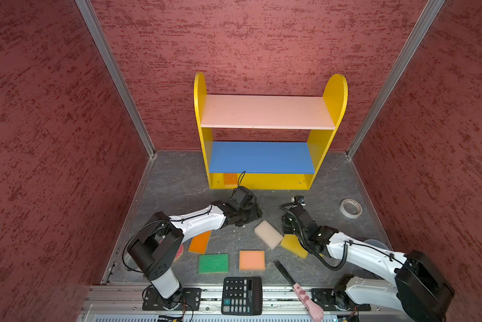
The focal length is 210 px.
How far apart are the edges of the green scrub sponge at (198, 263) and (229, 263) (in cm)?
12.3
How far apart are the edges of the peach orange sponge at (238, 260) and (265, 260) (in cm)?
10.7
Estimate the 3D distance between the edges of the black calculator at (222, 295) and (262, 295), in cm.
14.3
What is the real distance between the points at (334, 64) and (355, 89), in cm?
17.9
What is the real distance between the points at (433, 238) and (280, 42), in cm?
91.2
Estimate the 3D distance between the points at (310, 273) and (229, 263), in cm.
32.3
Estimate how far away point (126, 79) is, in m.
0.938
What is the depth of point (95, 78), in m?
0.800
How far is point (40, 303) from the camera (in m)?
0.580
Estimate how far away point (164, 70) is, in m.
0.906
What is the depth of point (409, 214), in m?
0.839
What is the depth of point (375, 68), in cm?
90.4
